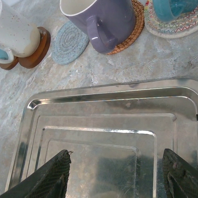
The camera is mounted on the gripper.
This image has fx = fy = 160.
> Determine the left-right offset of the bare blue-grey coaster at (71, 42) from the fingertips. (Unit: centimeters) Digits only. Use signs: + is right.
-9.0
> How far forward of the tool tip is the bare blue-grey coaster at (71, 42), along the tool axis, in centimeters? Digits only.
27.5
